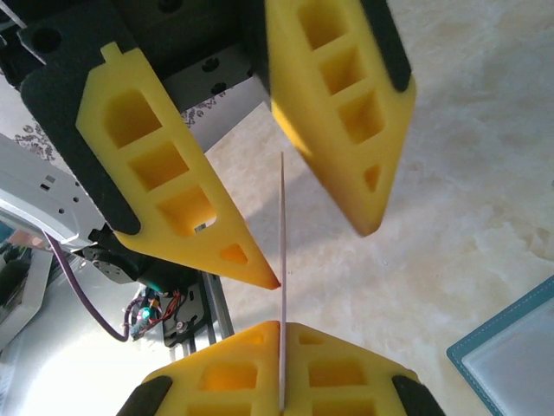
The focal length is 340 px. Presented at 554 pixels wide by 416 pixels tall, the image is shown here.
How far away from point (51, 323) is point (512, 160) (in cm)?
78.0

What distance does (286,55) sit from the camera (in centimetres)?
8.3

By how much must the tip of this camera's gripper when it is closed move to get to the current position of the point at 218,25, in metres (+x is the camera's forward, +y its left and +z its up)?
(0.013, 0.019, 0.094)

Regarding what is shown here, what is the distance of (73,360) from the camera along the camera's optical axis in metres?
0.54

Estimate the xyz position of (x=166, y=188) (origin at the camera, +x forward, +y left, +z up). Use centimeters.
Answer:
(7.6, 2.5, 0.5)

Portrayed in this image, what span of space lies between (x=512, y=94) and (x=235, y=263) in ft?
1.22

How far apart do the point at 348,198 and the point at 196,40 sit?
6.9 cm

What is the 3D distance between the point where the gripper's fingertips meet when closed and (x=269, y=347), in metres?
0.02

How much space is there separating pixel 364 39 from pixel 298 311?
0.969 ft

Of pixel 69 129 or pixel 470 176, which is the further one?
pixel 470 176

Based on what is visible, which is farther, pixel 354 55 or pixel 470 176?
pixel 470 176

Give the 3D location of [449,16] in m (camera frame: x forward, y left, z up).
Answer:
(0.457, -0.234, 0.265)

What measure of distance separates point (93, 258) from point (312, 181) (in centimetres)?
27.4

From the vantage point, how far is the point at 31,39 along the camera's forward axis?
0.07 m

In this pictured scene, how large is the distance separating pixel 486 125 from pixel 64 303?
75.8 centimetres

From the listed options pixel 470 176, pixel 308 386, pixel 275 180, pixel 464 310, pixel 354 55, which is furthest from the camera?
pixel 275 180

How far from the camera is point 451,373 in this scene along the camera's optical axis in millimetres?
237

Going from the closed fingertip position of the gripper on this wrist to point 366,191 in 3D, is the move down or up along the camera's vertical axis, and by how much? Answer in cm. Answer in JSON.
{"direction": "up", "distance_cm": 4.0}

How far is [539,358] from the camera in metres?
0.21

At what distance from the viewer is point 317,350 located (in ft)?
0.24

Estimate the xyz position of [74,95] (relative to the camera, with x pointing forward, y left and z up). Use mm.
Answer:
(71, 43, 24)

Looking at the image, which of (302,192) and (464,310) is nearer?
(464,310)

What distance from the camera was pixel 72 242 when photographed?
35.5 cm

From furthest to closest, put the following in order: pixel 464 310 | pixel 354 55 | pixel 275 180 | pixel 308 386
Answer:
pixel 275 180 > pixel 464 310 > pixel 354 55 > pixel 308 386

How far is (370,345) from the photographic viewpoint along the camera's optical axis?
0.28 m

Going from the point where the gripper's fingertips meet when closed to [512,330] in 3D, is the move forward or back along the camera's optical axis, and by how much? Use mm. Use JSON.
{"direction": "forward", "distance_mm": 130}

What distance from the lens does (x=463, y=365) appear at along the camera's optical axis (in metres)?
0.23
